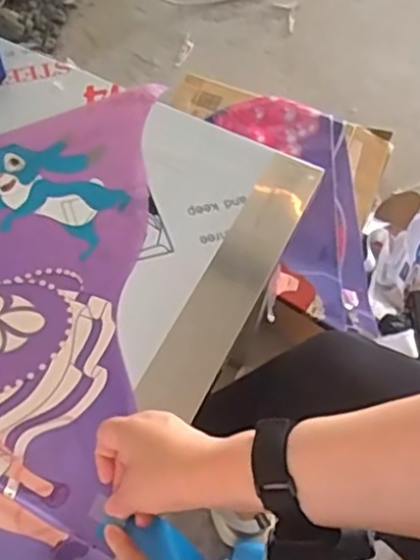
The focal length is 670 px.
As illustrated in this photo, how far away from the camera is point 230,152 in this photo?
735 millimetres

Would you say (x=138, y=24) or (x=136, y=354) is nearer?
(x=136, y=354)

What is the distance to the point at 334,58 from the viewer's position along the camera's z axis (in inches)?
57.06

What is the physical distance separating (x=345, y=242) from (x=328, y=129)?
21.7 centimetres

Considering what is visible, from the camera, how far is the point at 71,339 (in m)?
0.604

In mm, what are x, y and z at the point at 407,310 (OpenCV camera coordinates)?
(324, 51, 1128)

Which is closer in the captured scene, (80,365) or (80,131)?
(80,365)

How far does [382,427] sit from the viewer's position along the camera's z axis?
393 mm

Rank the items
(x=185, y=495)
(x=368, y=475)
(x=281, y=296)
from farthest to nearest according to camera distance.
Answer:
(x=281, y=296) > (x=185, y=495) > (x=368, y=475)

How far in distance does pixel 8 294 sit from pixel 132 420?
0.205 meters

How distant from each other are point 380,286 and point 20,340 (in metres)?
0.714

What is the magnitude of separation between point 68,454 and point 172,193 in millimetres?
284

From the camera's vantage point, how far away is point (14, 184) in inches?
27.08

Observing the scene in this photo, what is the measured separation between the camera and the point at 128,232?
667 millimetres

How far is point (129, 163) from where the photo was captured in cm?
70.9

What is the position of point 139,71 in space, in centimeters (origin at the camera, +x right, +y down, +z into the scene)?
(-14.7, -43.4, 140.6)

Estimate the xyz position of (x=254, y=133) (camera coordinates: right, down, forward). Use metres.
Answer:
(0.075, -0.250, 1.170)

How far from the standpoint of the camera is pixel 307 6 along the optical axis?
60.14 inches

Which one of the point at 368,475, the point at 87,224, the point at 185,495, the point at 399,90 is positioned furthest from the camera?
the point at 399,90

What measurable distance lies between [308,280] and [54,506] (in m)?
0.590

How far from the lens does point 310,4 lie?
1532 mm

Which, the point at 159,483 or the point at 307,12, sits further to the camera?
the point at 307,12

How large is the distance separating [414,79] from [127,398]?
1127mm
